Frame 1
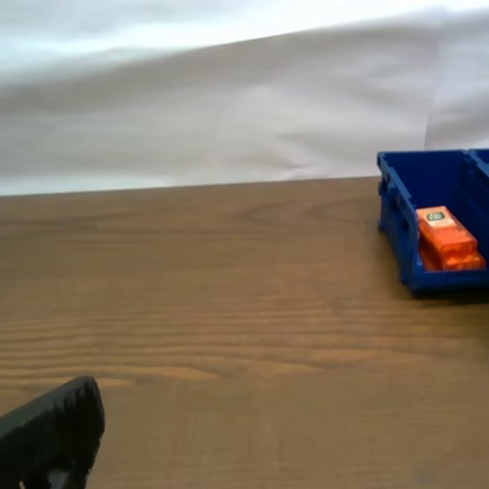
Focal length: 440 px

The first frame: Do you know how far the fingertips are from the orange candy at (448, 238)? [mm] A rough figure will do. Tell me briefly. 329mm from the fingertips.
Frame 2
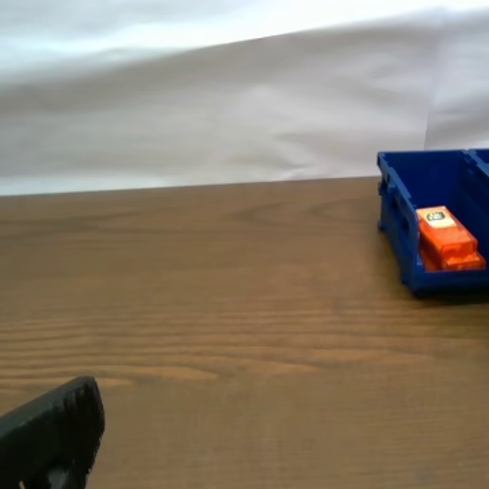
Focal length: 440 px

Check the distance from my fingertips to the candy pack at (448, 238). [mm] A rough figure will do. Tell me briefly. Estimated at 329mm.
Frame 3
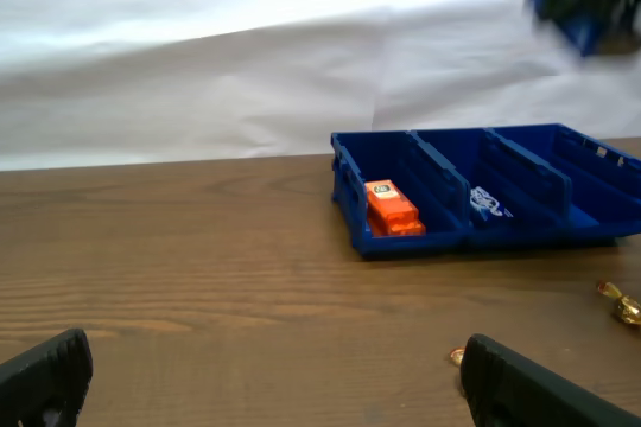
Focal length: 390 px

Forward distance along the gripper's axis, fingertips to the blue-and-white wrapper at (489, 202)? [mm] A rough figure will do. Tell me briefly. Around 335mm forward.
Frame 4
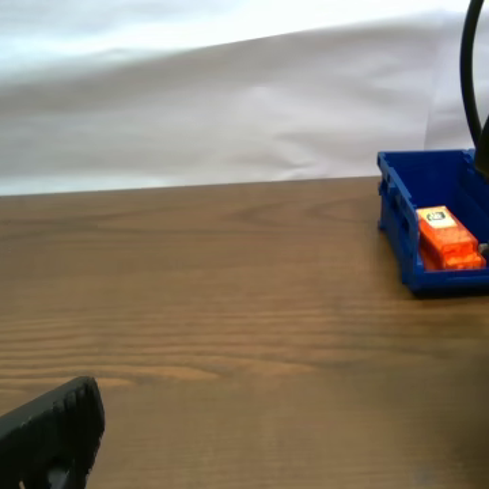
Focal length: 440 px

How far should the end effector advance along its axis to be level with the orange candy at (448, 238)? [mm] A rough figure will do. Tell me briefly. I'd say 295mm.
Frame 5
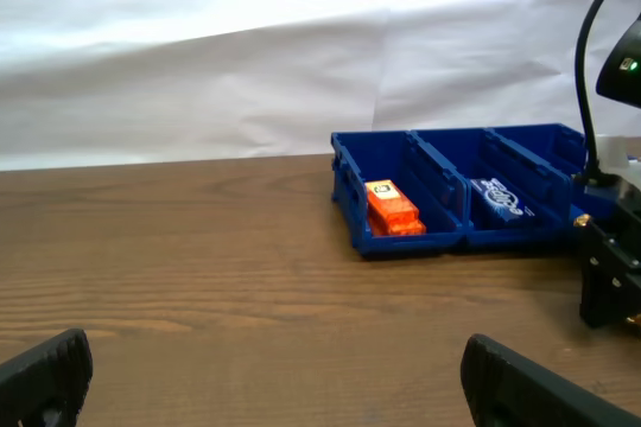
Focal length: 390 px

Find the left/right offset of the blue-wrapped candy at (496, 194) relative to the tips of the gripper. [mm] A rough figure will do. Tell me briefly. 221mm right to line up with the blue-wrapped candy at (496, 194).
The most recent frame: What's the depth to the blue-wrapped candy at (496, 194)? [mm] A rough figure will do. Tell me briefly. Depth: 404mm.
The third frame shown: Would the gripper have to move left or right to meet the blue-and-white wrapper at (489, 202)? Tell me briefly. Pretty sure it's right.
